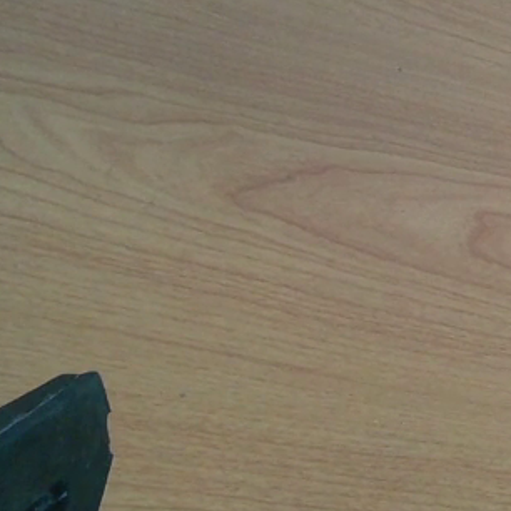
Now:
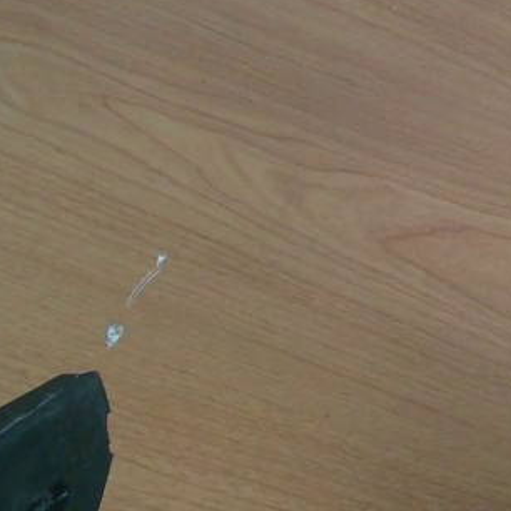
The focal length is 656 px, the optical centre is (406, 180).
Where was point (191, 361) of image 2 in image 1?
[9, 361]
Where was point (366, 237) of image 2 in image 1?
[212, 192]
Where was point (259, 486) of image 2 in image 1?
[108, 487]
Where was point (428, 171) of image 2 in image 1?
[279, 109]
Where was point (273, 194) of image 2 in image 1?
[94, 157]
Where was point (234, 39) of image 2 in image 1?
out of view
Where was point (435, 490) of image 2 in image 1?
[314, 455]
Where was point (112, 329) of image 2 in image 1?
out of view
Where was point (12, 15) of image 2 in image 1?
out of view
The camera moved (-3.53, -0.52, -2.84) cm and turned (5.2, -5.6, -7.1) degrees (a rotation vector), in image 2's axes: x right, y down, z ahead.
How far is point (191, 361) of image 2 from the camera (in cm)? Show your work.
Same point in image 1: (9, 361)
Lens distortion: small
With the camera's turn undone = (9, 361) rotated by (-5.2, 5.6, 7.1) degrees = (61, 369)
Disparity in x = 61 − 191 = -130 px
Pixels from centre = 61 − 406 = -345 px
Depth = (focal length × move right − pixels from centre × move ahead) ÷ disparity = (656 × (-3.53) − (-345) × (-2.84)) ÷ (-130) = (-2315.68 − 979.8) ÷ (-130) = -3295.48 ÷ (-130) = 25.3 cm
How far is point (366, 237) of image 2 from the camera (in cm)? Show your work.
Same point in image 1: (212, 192)
Lens distortion: small
With the camera's turn undone = (212, 192) rotated by (-5.2, 5.6, 7.1) degrees = (276, 231)
Disparity in x = 276 − 366 = -90 px
Pixels from centre = 276 − 406 = -130 px
Depth = (focal length × move right − pixels from centre × move ahead) ÷ disparity = (656 × (-3.53) − (-130) × (-2.84)) ÷ (-90) = (-2315.68 − 369.2) ÷ (-90) = -2684.88 ÷ (-90) = 29.8 cm
